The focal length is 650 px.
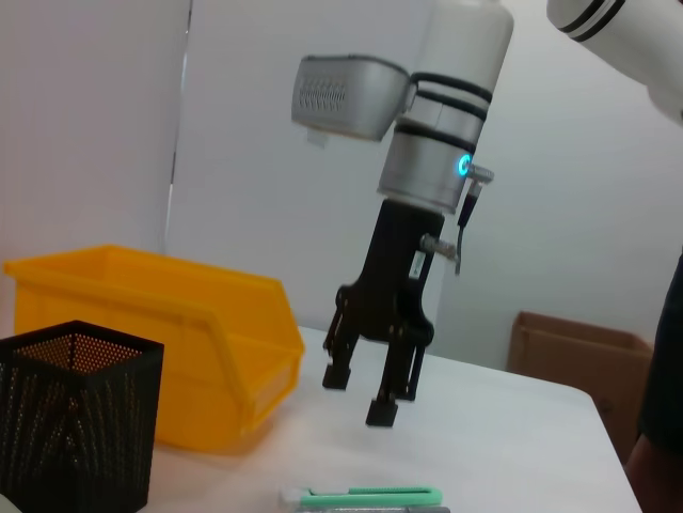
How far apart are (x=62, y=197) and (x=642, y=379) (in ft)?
7.284

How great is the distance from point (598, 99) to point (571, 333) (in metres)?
0.934

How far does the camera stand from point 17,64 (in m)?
0.597

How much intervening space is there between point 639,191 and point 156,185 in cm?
224.2

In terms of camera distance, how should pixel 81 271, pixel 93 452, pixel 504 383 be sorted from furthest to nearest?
pixel 504 383 > pixel 81 271 > pixel 93 452

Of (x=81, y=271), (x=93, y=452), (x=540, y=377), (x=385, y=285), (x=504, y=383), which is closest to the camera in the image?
(x=93, y=452)

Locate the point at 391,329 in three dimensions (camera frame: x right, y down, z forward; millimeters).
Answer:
(41, 51, 467)

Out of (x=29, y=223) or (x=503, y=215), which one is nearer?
(x=29, y=223)

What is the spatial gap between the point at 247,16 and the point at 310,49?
0.094m

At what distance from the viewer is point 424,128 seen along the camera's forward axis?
1.428 ft

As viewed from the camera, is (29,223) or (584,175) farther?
(584,175)

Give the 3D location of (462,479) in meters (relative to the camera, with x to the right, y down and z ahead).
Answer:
(0.103, 0.177, 0.527)

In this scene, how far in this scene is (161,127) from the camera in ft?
2.831

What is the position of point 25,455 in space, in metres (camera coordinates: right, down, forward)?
(-0.173, 0.110, 0.368)

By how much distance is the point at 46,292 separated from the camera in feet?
1.654

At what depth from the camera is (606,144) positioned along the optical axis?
256.6 centimetres

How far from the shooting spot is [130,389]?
0.383m

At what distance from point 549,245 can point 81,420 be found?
2.533m

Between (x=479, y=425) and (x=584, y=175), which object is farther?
(x=584, y=175)

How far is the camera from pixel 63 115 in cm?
66.8

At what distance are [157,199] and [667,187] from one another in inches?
90.22

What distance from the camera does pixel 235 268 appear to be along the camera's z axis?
2.997 feet

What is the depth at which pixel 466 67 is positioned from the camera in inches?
16.83
